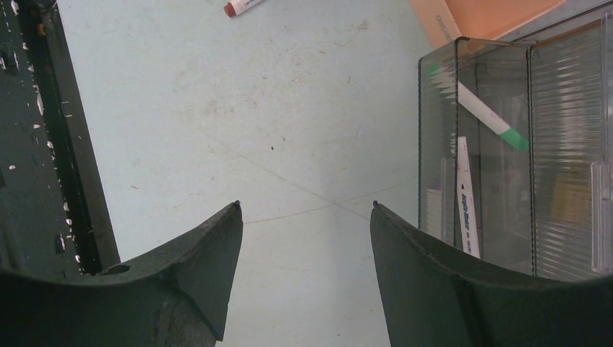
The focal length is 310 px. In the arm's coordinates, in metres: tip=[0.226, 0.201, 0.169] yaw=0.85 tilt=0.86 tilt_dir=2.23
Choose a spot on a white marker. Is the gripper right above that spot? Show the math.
White marker: at (465, 183)
Where the gripper would land: (270, 182)
Error right in the picture ≈ 0.162 m
Error up in the picture ≈ 0.002 m
Picture right, in the arm's axes = (cos(yaw), sin(yaw)) = (cos(0.85), sin(0.85)) = (0.660, 0.751)
Picture up, in the arm's axes = (-sin(yaw), cos(yaw)) = (-0.751, 0.660)
Move = error right × picture right + error up × picture up = 0.162 × (0.660, 0.751) + 0.002 × (-0.751, 0.660) = (0.105, 0.123) m
New position = tip + move = (0.226, 0.201) + (0.105, 0.123) = (0.331, 0.324) m
Distance to move = √(0.105² + 0.123²) = 0.162 m
Lined up (within 0.02 m)? 0.162 ≥ 0.02, so no
